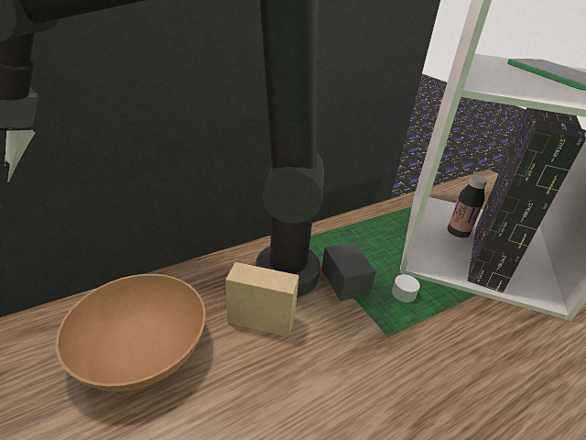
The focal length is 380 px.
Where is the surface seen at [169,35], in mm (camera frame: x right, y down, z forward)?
(-249, -373, 770)

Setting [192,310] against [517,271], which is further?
[517,271]

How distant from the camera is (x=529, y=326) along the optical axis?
0.61m

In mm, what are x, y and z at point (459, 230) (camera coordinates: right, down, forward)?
(335, 21, 769)

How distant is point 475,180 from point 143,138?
2.295 feet

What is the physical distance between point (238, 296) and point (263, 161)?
59.0 centimetres

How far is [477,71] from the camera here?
0.60 metres

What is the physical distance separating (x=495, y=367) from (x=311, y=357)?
0.26m

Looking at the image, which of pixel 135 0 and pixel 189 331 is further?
pixel 189 331

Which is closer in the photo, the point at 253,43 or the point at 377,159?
the point at 253,43

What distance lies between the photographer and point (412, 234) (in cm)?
63.7

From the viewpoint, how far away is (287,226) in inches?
22.18

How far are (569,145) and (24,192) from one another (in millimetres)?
957

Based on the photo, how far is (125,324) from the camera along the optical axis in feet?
1.80

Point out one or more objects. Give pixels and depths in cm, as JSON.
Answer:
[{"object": "box", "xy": [523, 193], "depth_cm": 55.7}, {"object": "block", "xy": [348, 270], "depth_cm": 60.6}, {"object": "cap", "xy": [406, 288], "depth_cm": 62.1}, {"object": "bottle", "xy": [468, 207], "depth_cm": 73.7}]

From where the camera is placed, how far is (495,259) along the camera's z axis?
626 mm

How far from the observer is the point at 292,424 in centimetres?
45.4

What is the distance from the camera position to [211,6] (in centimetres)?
78.2
